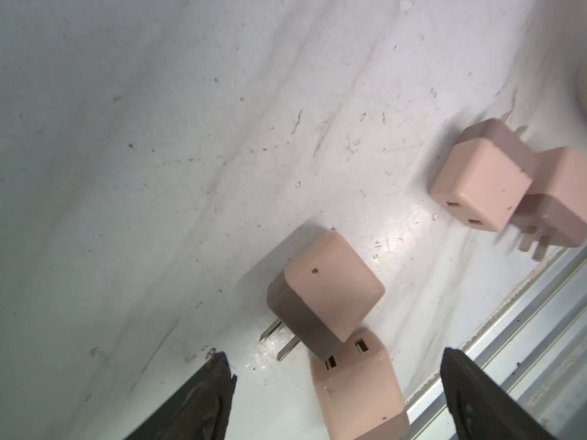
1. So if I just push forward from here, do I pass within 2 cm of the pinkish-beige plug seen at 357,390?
nope
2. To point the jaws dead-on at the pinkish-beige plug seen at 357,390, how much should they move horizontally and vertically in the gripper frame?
right 1.3 cm / down 3.5 cm
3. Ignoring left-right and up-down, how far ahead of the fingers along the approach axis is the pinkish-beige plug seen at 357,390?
1.0 cm
